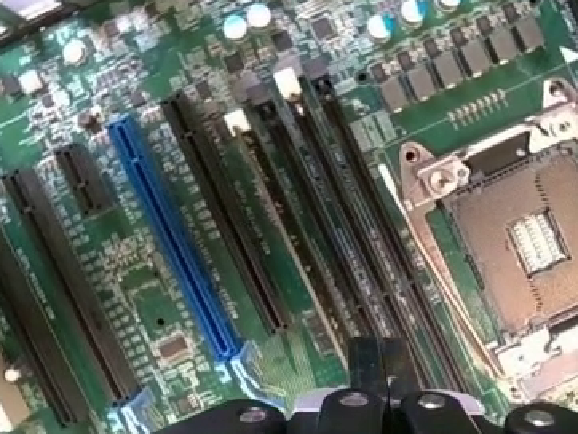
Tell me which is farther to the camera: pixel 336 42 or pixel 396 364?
pixel 336 42

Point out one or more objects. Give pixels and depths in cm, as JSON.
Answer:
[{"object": "socket", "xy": [537, 244], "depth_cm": 22.0}]

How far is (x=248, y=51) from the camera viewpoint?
22.3cm

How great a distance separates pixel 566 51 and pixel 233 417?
177 mm

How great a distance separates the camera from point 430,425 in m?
0.109

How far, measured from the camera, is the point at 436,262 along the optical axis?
8.75 inches

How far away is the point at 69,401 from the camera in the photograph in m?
0.226

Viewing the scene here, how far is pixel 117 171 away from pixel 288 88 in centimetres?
7.1

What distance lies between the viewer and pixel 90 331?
0.222 meters

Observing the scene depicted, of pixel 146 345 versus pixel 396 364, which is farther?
pixel 146 345

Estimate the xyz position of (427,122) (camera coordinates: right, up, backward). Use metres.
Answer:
(0.049, 0.034, -0.220)

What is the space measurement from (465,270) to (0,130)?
0.174 meters

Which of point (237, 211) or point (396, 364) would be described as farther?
point (237, 211)

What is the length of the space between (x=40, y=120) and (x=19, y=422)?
10.7cm

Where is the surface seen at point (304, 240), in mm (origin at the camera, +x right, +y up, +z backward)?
(6, -8, -224)

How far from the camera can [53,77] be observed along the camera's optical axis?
228mm

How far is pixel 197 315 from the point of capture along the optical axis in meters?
0.219

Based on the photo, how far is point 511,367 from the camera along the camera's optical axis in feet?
0.724
